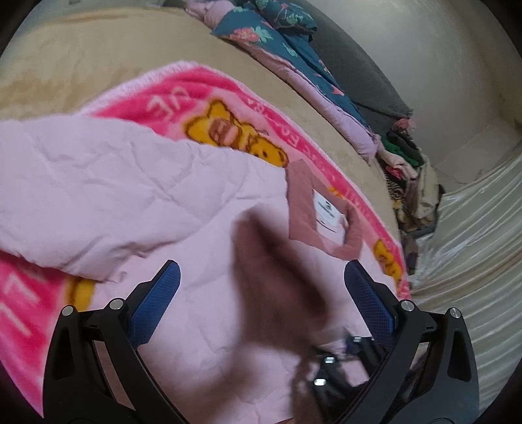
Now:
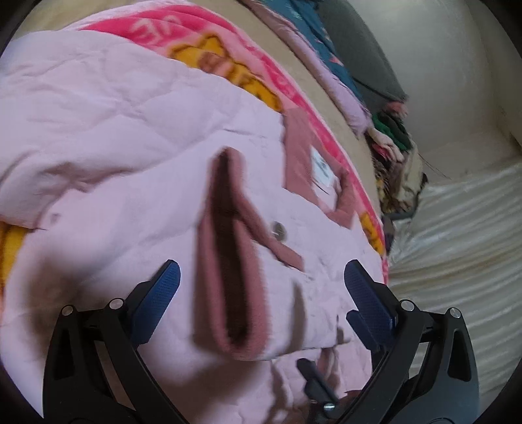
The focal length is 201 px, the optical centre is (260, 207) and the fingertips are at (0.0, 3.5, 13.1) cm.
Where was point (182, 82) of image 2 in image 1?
[198, 161]
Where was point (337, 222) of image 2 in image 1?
[342, 258]
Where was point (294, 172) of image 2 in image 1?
[298, 222]
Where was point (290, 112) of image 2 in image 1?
[291, 166]
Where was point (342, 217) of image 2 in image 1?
[349, 252]
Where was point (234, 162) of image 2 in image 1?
[247, 225]
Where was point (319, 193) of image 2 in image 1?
[326, 233]
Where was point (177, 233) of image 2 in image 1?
[212, 280]
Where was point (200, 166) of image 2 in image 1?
[222, 232]
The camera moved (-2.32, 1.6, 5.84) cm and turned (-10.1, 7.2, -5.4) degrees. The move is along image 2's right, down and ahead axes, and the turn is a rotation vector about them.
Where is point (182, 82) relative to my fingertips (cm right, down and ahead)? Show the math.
In image 1: (198, 161)
Lens distortion: too large to triangulate
Estimated depth ≈ 15.4 cm
Right of the camera ≈ -7.4 cm
Down from the camera ≈ -11.9 cm
From the fingertips = (right, down, depth) − fingertips = (-7.4, -11.9, 15.4) − (0.0, 3.5, 13.1) = (-7.4, -15.4, 2.3) cm
Between the fingers? no
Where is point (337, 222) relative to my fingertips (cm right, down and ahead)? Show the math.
In image 1: (342, 258)
Lens distortion: too large to triangulate
Estimated depth ≈ 32.1 cm
Right of the camera ≈ 12.9 cm
Down from the camera ≈ 2.5 cm
From the fingertips = (right, down, depth) − fingertips = (12.9, 2.5, 32.1) − (0.0, 3.5, 13.1) = (12.9, -1.0, 19.0) cm
Between the fingers? no
